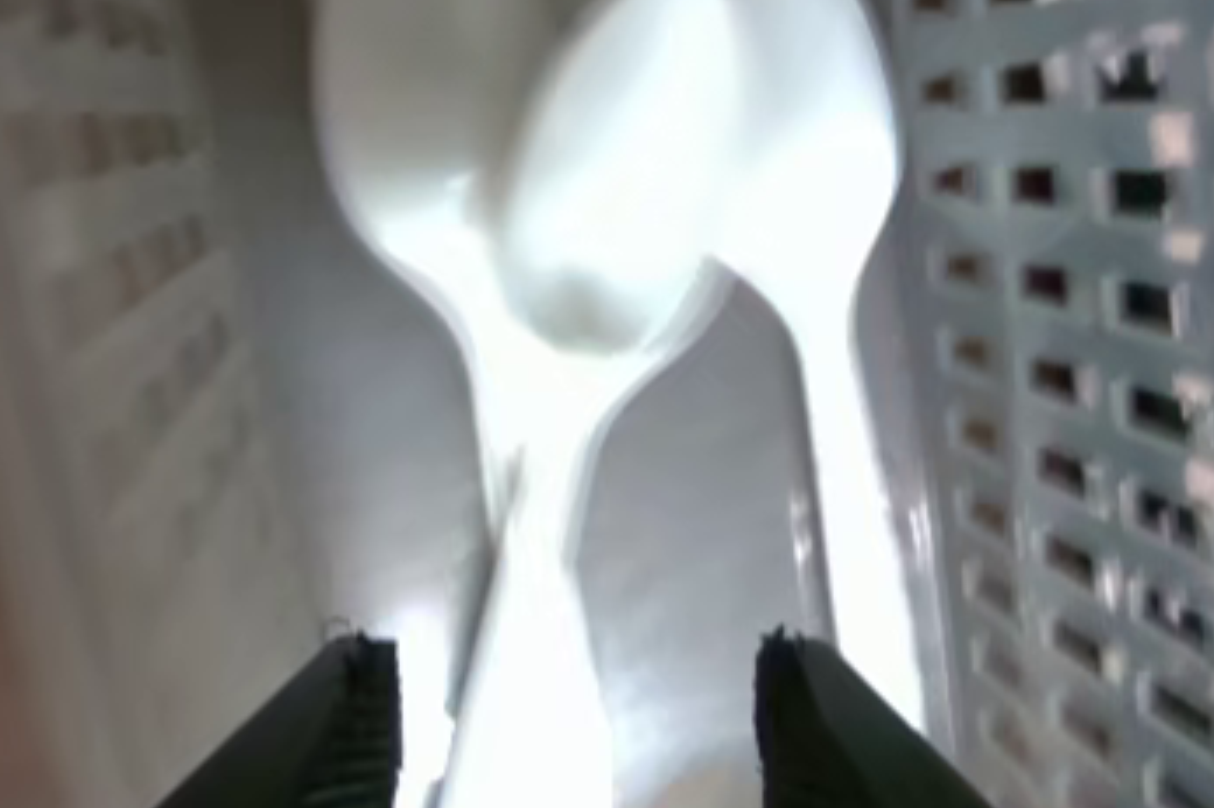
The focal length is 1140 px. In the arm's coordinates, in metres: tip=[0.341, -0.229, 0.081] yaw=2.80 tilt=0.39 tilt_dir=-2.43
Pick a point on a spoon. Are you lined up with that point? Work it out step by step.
Spoon: pixel (816, 183)
Spot straight below the gripper: (448, 444)
Gap right in the picture ~ 0.057 m
Gap up in the picture ~ 0.042 m
Picture right, in the arm's axes = (cos(yaw), sin(yaw)) = (cos(2.80), sin(2.80)) = (-0.942, 0.335)
Picture up, in the arm's axes = (-sin(yaw), cos(yaw)) = (-0.335, -0.942)
Move = gap right * picture right + gap up * picture up = 0.057 * (-0.942, 0.335) + 0.042 * (-0.335, -0.942) = (-0.068, -0.020) m
New position = tip + move = (0.341, -0.229) + (-0.068, -0.020) = (0.273, -0.249) m
Distance to move = sqrt((-0.068)**2 + (-0.020)**2) = 0.071 m
Lined up (within 0.02 m)? 0.071 >= 0.02, so no
